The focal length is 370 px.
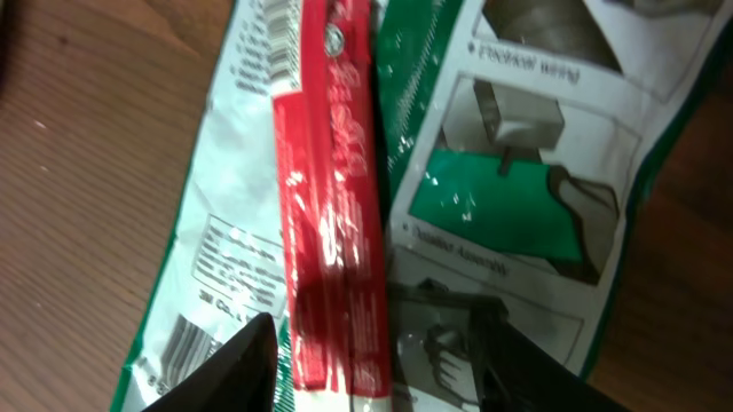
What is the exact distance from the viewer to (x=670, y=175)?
0.094 metres

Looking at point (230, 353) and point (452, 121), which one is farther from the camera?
point (452, 121)

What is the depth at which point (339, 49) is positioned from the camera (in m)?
0.094

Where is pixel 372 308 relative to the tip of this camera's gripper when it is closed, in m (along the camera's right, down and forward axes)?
(0.003, -0.008, 0.002)

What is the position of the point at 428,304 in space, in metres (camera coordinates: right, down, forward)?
(0.018, 0.027, 0.100)

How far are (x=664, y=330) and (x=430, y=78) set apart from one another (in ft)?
0.297

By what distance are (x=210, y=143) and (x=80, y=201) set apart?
71 mm

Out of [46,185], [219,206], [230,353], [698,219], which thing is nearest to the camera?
[230,353]

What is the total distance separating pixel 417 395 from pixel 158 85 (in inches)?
5.34

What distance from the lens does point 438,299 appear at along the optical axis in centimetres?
9.9

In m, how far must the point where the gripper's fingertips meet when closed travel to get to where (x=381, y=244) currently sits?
0.025

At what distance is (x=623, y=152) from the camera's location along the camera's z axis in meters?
0.089

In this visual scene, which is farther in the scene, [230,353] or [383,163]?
[383,163]

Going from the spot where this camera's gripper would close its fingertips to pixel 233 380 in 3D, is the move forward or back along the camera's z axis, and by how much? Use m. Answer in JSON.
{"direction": "back", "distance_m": 0.028}

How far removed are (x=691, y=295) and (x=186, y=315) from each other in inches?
5.84

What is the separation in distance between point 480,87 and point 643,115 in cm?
3.8

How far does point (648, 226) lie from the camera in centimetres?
9.6

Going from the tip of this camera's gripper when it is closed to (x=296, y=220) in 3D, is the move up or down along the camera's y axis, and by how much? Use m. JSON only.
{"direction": "up", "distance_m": 0.031}

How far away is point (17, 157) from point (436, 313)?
0.181m

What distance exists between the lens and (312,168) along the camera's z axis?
9.7 cm

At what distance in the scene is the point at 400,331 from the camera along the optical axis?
0.103m

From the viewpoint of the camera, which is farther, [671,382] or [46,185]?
[46,185]

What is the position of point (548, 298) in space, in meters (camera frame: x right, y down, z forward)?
(0.047, 0.024, 0.093)

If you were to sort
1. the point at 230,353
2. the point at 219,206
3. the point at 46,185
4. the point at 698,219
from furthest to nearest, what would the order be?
the point at 46,185, the point at 219,206, the point at 698,219, the point at 230,353

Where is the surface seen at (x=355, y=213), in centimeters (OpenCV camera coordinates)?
(-0.2, 0.2, 9.6)

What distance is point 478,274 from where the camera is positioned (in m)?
0.095

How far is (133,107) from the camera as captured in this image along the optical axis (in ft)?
0.451
